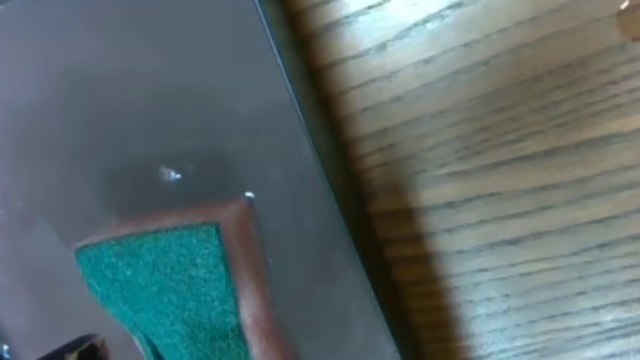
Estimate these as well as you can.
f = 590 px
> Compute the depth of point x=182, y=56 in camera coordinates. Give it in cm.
Maybe 20 cm.
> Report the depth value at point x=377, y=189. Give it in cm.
Roughly 20 cm.
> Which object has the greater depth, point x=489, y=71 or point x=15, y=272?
Point x=15, y=272, by depth.
